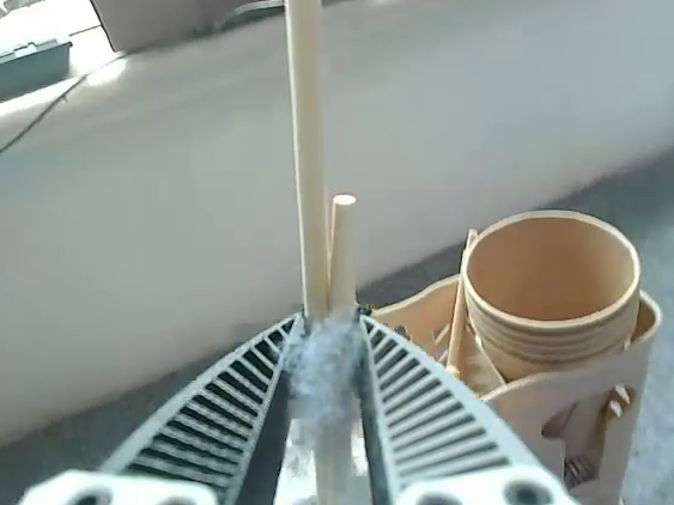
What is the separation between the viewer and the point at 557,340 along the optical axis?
227 mm

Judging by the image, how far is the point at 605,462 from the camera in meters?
0.28

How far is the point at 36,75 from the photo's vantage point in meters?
0.36

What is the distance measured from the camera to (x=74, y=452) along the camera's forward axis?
46.6 cm

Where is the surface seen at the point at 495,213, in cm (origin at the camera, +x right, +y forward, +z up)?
(17.0, 58.4, 4.2)

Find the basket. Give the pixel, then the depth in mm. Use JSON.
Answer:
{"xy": [546, 403], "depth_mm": 245}

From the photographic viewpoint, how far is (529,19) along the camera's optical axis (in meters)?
0.48

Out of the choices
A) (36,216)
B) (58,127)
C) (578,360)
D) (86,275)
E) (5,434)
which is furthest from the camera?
(5,434)

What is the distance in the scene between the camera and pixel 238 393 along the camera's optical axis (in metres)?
0.11

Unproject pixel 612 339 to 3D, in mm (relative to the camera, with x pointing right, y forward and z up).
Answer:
(116, 229, -36)

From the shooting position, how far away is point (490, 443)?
0.09 meters

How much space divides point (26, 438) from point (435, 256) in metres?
0.43

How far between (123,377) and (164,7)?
0.33 m

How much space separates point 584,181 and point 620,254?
40.1cm

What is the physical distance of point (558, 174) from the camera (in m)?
0.59

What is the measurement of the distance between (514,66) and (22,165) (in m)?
0.42

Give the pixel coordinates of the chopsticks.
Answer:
(305,138)

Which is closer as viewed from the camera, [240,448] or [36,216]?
[240,448]

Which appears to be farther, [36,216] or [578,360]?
[36,216]
